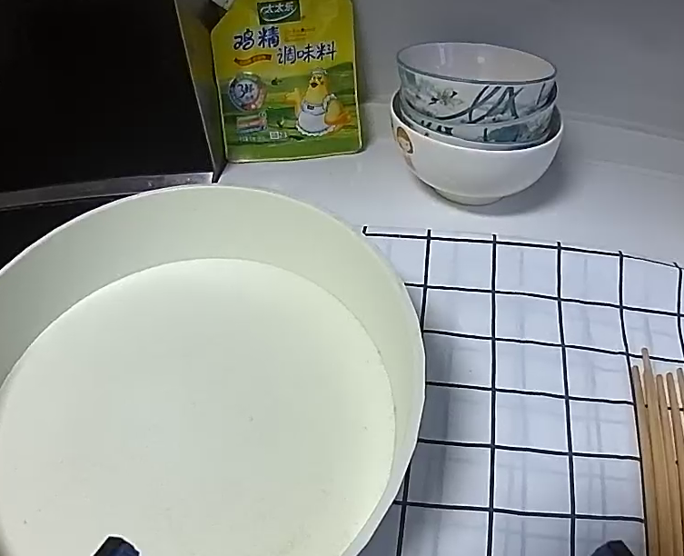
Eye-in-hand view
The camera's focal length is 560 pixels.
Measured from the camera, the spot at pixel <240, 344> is 33.1 centimeters away.
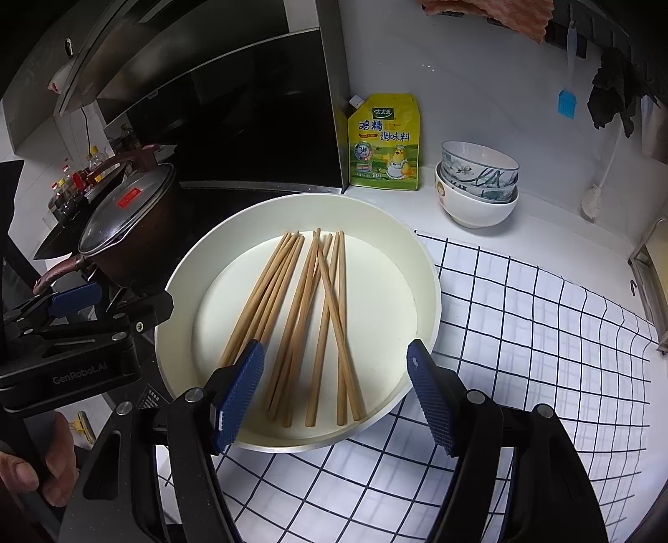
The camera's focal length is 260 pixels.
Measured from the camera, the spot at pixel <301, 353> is 25.1 centimeters away.
